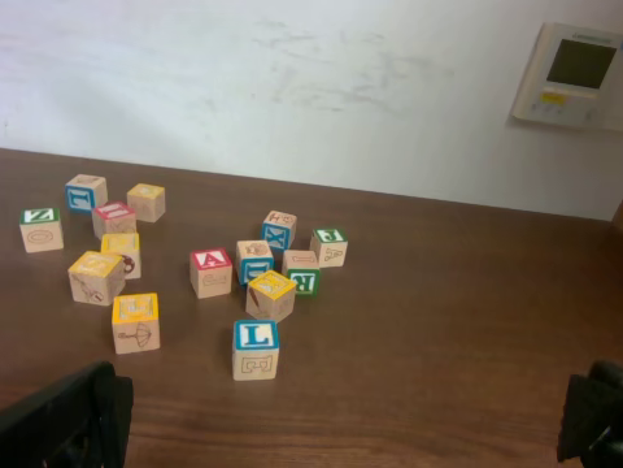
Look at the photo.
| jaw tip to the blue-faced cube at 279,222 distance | 0.362 m |
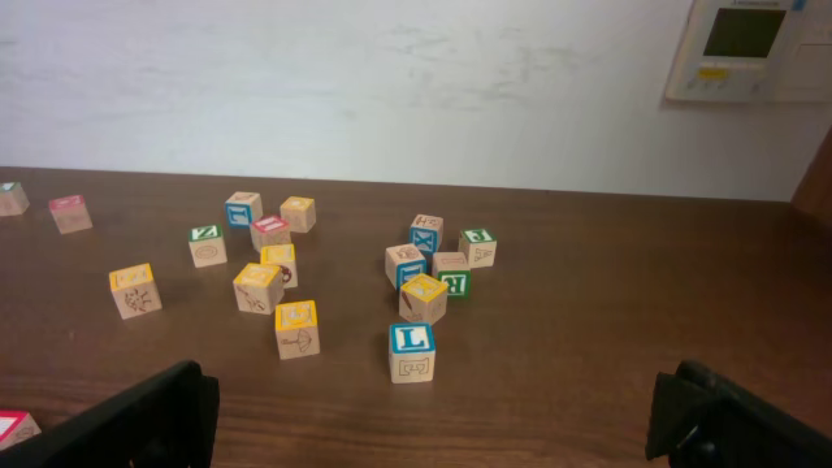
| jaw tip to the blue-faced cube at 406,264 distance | 0.306 m |
